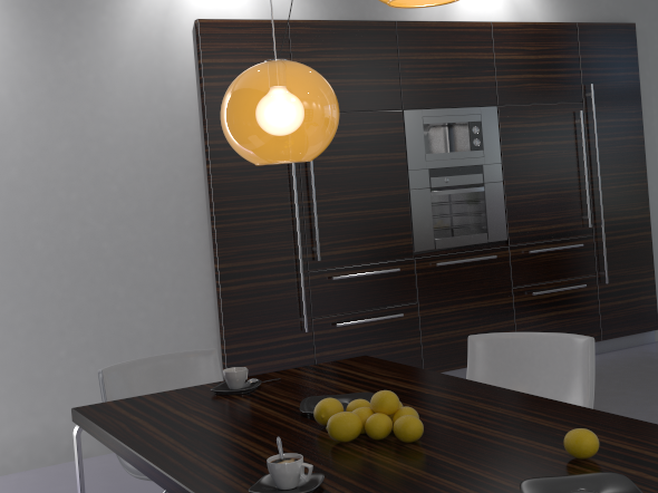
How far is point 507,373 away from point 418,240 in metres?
2.81

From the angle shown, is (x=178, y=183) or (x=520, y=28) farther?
(x=520, y=28)

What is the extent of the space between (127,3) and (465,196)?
2623 millimetres

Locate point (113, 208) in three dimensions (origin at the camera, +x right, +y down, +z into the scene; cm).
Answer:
(-125, -23, 576)

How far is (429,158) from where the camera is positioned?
6700mm

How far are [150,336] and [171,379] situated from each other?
183 centimetres

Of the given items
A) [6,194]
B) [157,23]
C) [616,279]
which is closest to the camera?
[6,194]

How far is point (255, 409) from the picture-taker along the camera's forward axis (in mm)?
3059

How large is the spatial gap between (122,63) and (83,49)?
0.77 ft

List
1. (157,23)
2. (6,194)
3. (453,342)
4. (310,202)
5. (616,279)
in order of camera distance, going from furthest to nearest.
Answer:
(616,279), (453,342), (310,202), (157,23), (6,194)

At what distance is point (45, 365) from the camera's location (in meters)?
5.61

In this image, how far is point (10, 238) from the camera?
5499 mm

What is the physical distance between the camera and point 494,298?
697 cm

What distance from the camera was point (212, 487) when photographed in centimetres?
231

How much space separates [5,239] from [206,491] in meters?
3.59

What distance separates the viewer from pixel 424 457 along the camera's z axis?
94.4 inches

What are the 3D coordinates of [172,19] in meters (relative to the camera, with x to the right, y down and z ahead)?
(-0.94, -1.36, 5.90)

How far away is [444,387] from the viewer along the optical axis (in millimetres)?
3147

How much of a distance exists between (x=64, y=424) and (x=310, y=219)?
191cm

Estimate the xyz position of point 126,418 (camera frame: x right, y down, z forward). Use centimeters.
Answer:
(-62, 53, 309)

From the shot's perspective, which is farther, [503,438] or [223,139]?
[223,139]

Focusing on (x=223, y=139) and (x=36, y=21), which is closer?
(x=36, y=21)

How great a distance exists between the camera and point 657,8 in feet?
25.4
